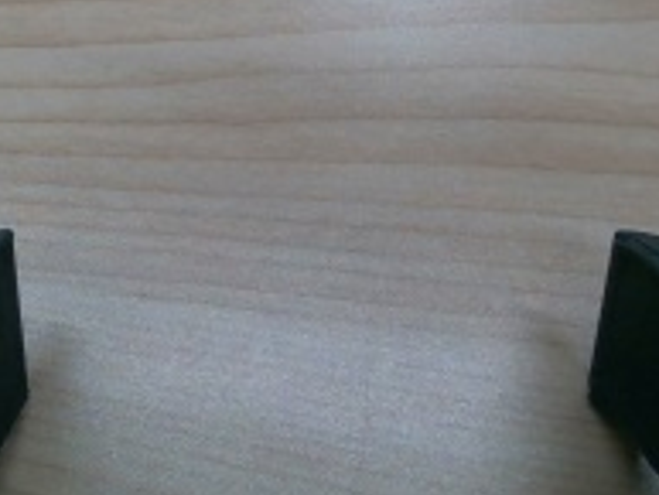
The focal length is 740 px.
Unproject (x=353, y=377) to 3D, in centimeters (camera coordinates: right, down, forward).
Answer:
(0.3, 1.8, 10.7)

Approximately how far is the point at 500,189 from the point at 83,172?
68 mm

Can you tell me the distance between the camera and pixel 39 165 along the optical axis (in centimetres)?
11.8

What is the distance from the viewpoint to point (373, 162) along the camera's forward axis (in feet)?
0.41

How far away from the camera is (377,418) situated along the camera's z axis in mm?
105

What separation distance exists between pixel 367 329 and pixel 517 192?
3.5 centimetres

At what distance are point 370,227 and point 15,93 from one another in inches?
2.58

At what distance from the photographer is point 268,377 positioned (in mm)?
106

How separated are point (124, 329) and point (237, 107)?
0.143 feet

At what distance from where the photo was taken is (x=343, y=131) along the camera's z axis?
0.415 ft

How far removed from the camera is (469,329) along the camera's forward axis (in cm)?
11.3

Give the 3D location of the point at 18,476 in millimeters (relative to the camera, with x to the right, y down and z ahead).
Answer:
(-42, 31, 96)

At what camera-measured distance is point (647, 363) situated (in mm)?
85

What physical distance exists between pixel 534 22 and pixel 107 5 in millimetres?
80

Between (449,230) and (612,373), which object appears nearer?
(612,373)

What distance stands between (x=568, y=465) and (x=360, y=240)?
0.04 meters

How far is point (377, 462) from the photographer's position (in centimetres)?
10.2

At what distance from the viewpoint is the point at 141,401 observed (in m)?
0.10

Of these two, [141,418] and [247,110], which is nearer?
[141,418]

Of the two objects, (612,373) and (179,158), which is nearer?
(612,373)

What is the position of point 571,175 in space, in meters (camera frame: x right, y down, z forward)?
(0.039, -0.012, 0.127)
